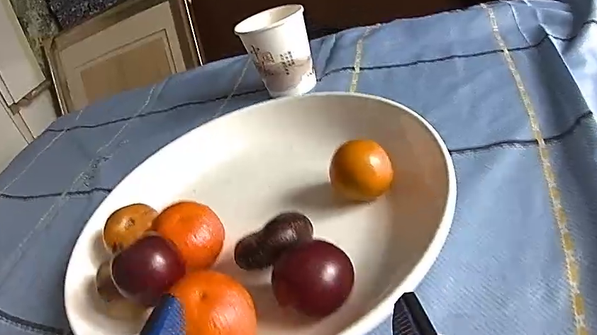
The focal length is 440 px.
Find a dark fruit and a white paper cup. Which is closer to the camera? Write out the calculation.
Dark fruit: pixel (313, 275), depth ≈ 19.7 cm
White paper cup: pixel (274, 35), depth ≈ 40.2 cm
Depths: 19.7 < 40.2
Closer to the camera: dark fruit
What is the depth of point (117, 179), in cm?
42.9
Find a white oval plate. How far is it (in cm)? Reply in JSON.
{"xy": [254, 163], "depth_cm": 35.0}
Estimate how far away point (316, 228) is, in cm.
27.3
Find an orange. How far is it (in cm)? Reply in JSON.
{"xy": [218, 310], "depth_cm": 19.1}
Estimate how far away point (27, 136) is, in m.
1.425
